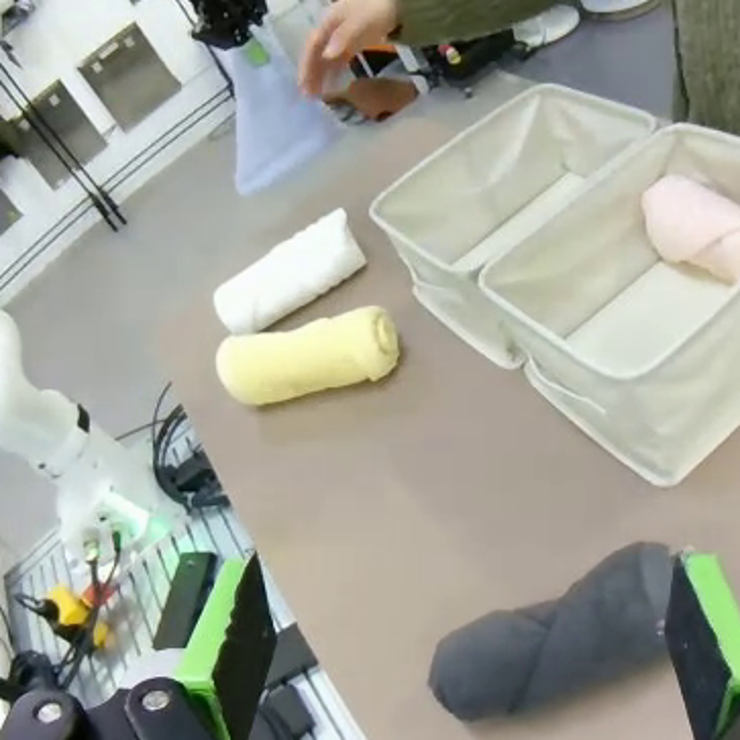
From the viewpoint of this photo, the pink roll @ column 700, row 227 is 0.68 m away.
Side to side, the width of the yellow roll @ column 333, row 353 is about 0.07 m.
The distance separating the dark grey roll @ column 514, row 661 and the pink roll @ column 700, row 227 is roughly 0.44 m.
